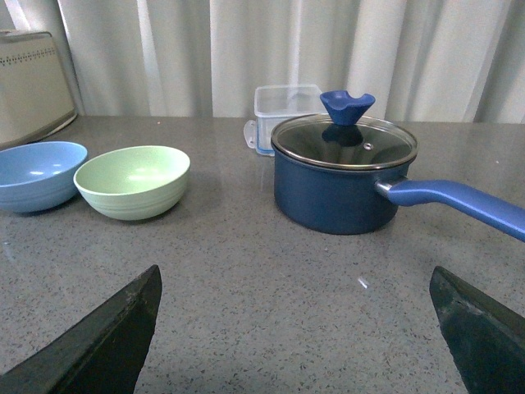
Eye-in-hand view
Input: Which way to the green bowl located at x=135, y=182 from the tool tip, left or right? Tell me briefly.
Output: Looks like left.
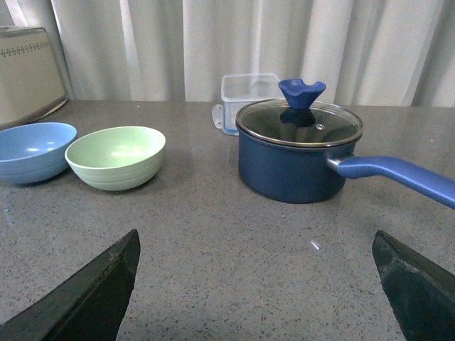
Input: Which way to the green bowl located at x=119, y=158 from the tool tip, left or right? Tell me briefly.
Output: Looks like left.
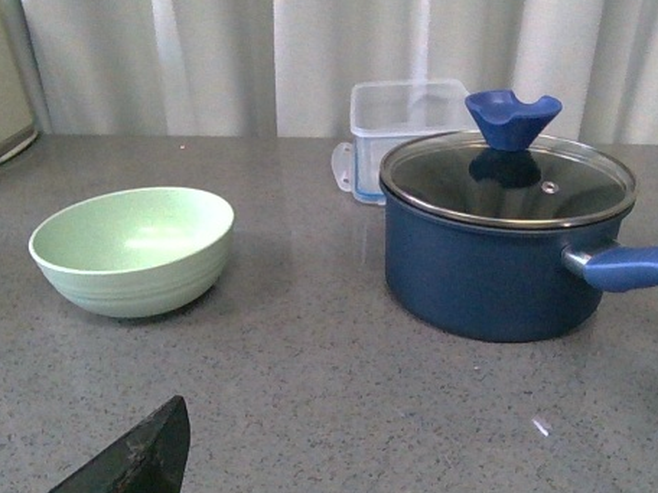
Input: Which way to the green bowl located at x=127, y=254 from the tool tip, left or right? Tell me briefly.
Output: Looks like left.
